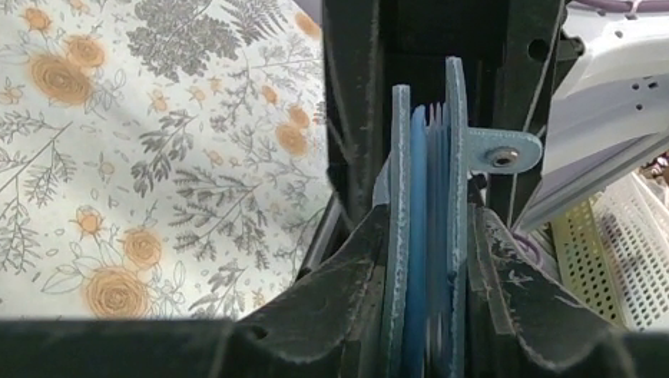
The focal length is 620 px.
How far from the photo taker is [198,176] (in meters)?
0.53

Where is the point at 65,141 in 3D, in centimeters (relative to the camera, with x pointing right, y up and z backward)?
(-18.2, 3.5, -46.1)

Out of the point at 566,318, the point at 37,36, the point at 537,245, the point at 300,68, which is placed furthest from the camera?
the point at 537,245

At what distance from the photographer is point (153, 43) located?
1.885ft

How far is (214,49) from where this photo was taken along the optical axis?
2.063ft

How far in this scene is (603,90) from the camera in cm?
47.6

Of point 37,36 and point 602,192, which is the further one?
point 602,192

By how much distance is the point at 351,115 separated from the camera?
205 mm

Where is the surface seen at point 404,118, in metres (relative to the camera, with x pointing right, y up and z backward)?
(0.014, 0.014, -0.123)

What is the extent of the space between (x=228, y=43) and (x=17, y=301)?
34.7cm

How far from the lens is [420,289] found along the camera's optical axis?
0.10 metres

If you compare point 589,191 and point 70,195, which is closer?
point 70,195

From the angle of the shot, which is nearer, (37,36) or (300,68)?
(37,36)

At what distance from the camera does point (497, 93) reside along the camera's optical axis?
204 millimetres

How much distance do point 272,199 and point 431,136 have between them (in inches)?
17.97

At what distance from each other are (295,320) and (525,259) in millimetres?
43

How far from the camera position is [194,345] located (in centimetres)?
3.5

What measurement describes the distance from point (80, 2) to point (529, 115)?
1.495 feet

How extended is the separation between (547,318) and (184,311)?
0.40 metres

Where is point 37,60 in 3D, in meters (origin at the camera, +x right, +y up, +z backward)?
(-0.211, 0.094, -0.481)

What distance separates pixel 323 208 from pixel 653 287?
0.44 metres

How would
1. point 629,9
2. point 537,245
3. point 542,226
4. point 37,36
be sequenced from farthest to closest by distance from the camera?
point 542,226 → point 537,245 → point 37,36 → point 629,9

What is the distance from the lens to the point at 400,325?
0.327ft
